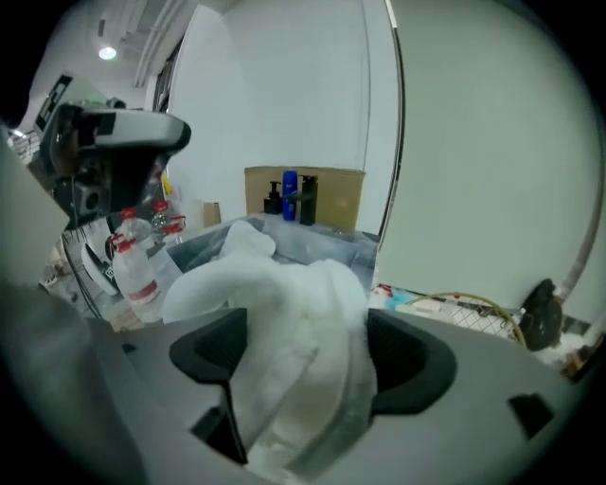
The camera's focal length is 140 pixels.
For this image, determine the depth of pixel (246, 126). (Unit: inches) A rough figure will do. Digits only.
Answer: 24
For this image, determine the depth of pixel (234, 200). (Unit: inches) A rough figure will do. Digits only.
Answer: 33
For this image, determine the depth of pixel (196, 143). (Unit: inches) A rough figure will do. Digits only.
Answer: 35
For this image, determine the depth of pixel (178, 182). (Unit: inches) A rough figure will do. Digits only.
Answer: 50
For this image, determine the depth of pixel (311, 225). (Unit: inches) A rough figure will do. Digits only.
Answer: 19
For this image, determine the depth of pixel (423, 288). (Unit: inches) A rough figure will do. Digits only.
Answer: 23
